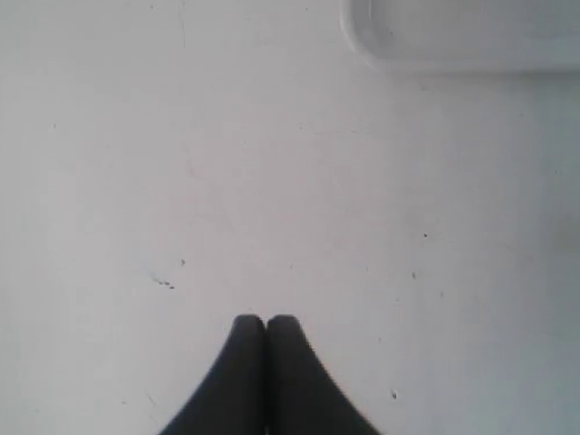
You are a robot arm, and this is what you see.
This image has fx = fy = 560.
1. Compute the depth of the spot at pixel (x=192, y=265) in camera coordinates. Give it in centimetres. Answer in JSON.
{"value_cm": 32.5}
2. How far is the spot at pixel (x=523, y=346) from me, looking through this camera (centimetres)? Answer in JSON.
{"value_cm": 35.2}
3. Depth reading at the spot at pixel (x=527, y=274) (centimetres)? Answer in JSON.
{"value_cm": 34.6}
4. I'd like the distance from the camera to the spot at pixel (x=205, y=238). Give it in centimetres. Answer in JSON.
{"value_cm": 32.3}
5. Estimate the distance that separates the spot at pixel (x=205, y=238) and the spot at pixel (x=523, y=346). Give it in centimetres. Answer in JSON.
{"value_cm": 20.1}
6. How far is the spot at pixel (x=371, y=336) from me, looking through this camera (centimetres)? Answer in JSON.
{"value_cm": 34.2}
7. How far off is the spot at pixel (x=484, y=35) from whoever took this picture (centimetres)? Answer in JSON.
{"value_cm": 32.1}
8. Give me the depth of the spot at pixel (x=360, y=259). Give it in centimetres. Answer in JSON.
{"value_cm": 33.5}
